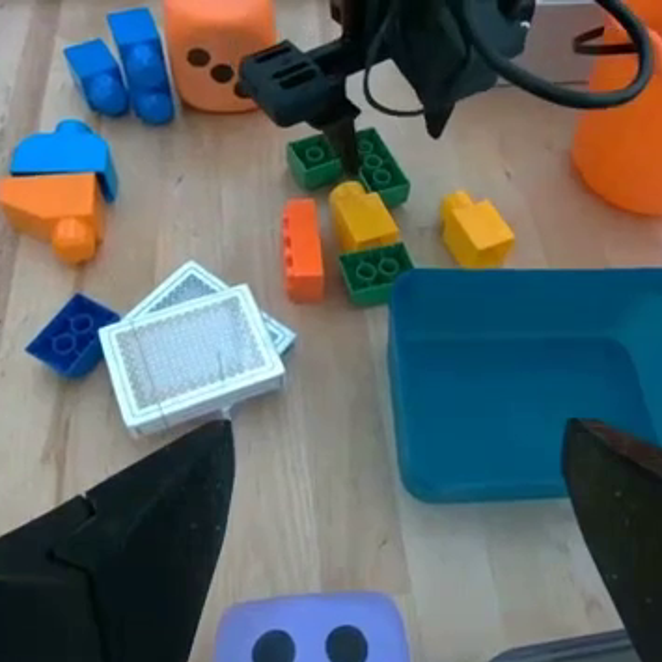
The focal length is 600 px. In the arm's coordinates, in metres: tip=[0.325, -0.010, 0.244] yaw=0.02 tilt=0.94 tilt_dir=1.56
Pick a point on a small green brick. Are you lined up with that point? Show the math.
Small green brick: pixel (375, 267)
Where the gripper would land, going straight down: (345, 604)
Gap right in the picture ≈ 0.023 m
Gap up in the picture ≈ 0.223 m
Picture right, in the arm's axes = (cos(yaw), sin(yaw)) = (cos(0.02), sin(0.02)) = (1.000, 0.020)
Picture up, in the arm's axes = (-sin(yaw), cos(yaw)) = (-0.020, 1.000)
Move = gap right × picture right + gap up × picture up = 0.023 × (1.000, 0.020) + 0.223 × (-0.020, 1.000) = (0.019, 0.223) m
Target = tip + move = (0.325, -0.010) + (0.019, 0.223) = (0.344, 0.213) m
Distance to move = √(0.019² + 0.223²) = 0.224 m
Lined up (within 0.02 m)? 0.224 ≥ 0.02, so no
